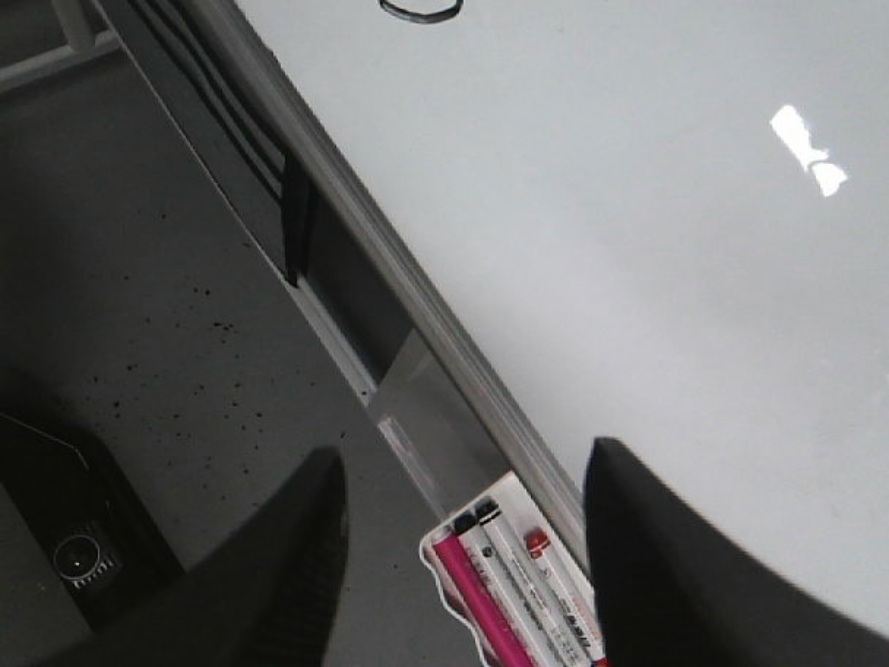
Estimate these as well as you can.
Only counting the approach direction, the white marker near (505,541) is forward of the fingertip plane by 26.5 cm.
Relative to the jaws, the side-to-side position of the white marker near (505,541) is 2.3 cm to the right.
